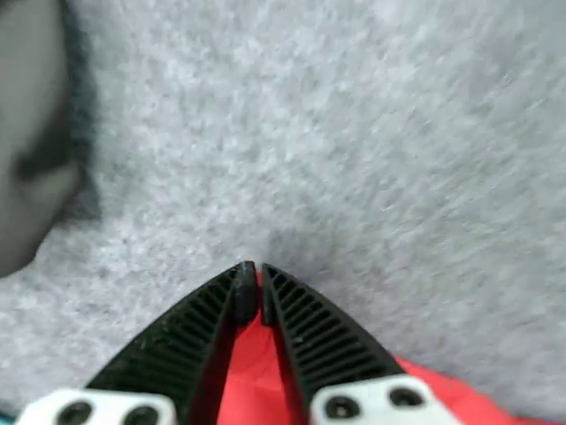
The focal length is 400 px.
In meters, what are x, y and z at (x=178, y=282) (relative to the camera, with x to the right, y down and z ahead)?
(-0.031, 0.025, 0.134)

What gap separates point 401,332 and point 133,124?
11.8 centimetres

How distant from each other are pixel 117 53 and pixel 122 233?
0.054 metres

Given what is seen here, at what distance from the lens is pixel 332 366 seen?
0.085 metres

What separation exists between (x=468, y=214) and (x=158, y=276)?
4.17 inches

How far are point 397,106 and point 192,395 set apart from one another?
9.6 centimetres

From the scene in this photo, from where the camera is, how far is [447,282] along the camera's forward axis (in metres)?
0.145

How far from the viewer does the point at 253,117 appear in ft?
0.392

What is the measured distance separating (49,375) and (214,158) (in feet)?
0.313

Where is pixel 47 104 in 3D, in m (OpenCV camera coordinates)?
(-0.053, -0.025, 0.096)

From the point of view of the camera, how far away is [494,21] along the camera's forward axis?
0.378ft

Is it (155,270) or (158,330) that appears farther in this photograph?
(155,270)

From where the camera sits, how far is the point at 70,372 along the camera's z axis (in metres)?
0.139

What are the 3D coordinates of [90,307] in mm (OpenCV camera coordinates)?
(-61, 33, 135)

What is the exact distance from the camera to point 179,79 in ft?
0.374

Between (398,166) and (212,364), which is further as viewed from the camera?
(398,166)

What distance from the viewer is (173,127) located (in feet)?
0.390

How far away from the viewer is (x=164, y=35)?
0.110 metres

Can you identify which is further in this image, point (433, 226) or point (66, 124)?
point (433, 226)

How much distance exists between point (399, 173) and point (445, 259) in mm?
38

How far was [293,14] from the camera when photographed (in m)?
0.111
